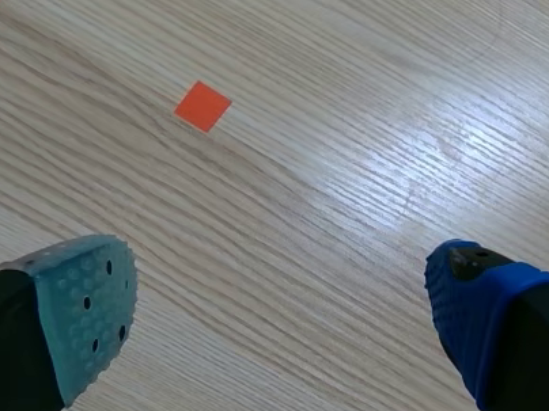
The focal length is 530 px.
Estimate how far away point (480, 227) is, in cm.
26.7
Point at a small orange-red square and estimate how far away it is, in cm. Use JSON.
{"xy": [201, 105], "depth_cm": 25.6}
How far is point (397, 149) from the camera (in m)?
0.268
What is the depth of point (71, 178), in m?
0.239
